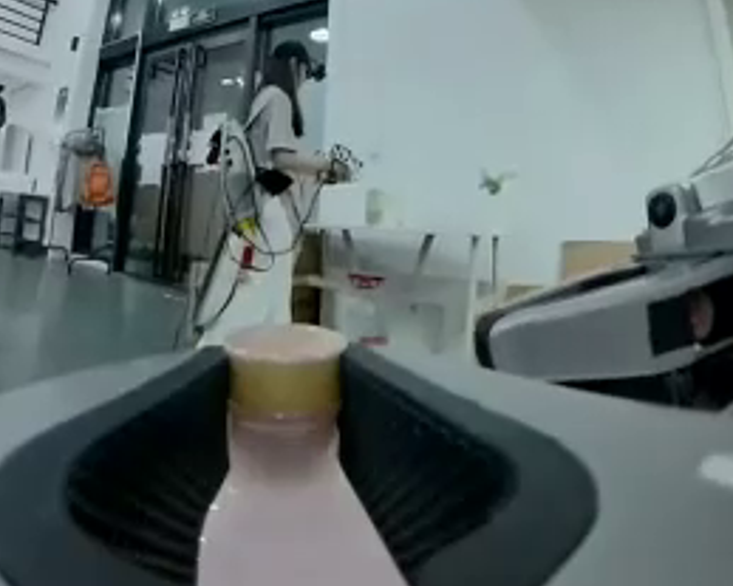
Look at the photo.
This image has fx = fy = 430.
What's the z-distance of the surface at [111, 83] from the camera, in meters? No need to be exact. 4.14 m
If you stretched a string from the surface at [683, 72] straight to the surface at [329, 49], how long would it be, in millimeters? 2231 mm
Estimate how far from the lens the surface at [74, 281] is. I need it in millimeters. 3499 mm
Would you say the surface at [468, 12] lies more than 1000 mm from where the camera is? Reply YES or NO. YES
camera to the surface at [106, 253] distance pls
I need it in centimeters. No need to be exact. 426 cm
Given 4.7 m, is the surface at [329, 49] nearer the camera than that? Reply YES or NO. YES
